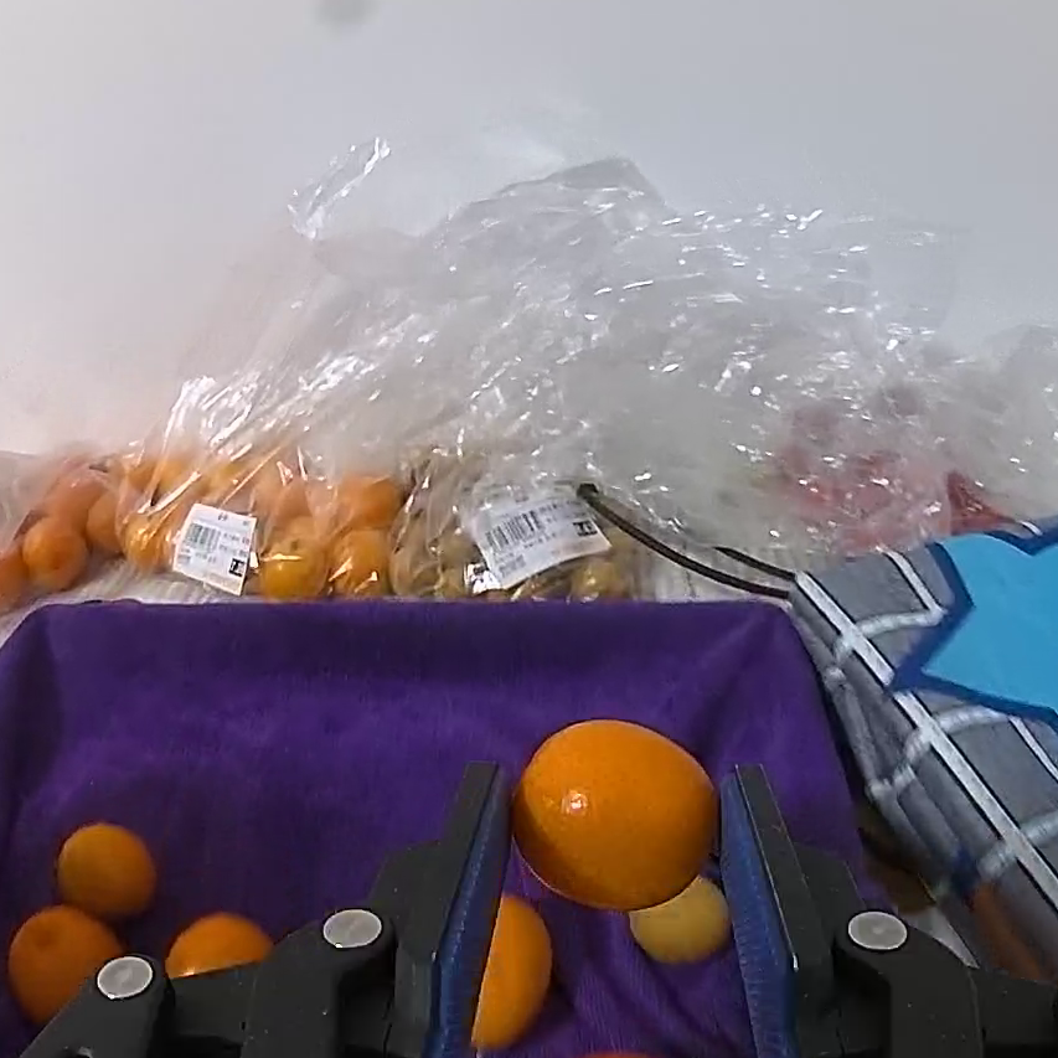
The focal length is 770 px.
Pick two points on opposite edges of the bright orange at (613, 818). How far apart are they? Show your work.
Real span ≈ 3.0 cm
Edge pixels: (585, 903), (643, 728)
Apparent span = √((643 - 585)² + (903 - 728)²) = 184 px
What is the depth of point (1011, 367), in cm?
37.4
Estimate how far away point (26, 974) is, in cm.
15.2
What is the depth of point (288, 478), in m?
0.350
